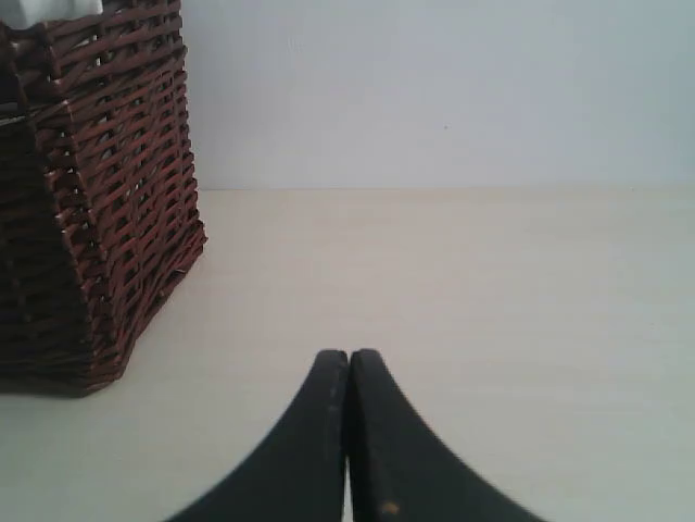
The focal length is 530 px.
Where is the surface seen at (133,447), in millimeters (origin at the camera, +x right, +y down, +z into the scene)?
(-132, 128, 335)

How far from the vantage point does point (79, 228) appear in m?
0.334

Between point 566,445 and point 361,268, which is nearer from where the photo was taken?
point 566,445

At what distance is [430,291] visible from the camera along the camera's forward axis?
47.8 cm

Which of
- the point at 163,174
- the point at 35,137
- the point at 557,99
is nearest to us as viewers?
the point at 35,137

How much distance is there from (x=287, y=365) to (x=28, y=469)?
169mm

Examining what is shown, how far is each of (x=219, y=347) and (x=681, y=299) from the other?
39.1 centimetres

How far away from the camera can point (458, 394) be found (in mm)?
371

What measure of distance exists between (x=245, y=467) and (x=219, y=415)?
30.4 centimetres

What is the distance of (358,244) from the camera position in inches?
21.88

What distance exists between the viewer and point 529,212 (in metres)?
0.612

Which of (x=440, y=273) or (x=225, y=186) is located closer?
(x=440, y=273)

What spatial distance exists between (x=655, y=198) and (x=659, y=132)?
7.9 centimetres

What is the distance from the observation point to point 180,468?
1.055ft

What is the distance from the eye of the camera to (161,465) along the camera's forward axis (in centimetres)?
32.3

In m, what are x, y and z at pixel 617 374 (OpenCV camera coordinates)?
(0.195, 0.096, 0.388)

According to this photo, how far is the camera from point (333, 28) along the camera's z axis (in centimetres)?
60.0

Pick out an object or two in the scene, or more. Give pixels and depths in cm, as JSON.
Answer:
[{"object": "table", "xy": [489, 283], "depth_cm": 48.9}, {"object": "pale wall", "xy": [434, 88], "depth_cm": 62.8}]
